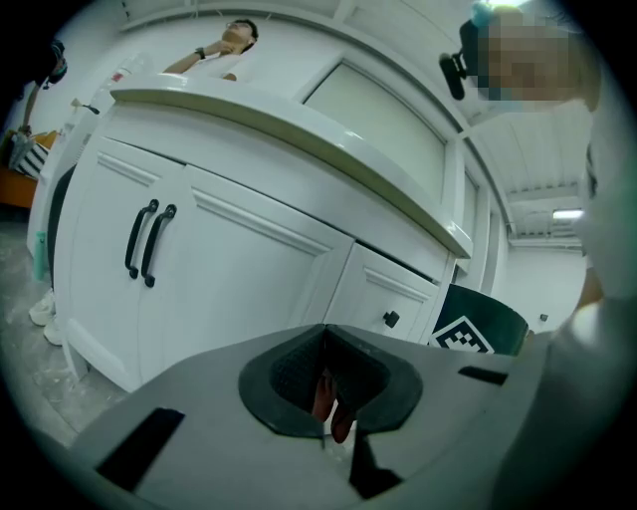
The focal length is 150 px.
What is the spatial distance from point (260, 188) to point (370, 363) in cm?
22.2

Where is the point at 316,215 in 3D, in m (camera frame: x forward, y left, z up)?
(0.219, 0.007, 0.056)

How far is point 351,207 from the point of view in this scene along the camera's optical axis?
236mm

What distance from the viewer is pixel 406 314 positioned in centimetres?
29.4

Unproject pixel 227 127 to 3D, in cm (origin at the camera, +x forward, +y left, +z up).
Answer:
(16.6, 14.2, 19.3)

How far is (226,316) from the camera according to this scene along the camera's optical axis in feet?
0.618

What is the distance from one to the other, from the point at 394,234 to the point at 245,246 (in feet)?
0.838

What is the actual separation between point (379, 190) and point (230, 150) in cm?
24.6

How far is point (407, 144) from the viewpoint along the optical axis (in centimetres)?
108.4

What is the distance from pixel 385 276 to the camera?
26.2 centimetres

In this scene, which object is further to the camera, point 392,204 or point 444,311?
point 444,311

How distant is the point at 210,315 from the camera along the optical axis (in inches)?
7.12

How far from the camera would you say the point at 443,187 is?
1.251 metres

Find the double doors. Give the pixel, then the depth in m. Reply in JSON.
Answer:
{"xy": [209, 268], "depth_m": 0.179}

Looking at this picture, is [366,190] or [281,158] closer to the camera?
[281,158]

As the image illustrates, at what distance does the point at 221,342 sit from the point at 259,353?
19.0 cm

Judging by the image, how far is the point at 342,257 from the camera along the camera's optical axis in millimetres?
235

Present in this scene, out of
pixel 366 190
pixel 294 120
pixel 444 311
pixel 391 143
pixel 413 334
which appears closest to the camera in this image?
pixel 294 120
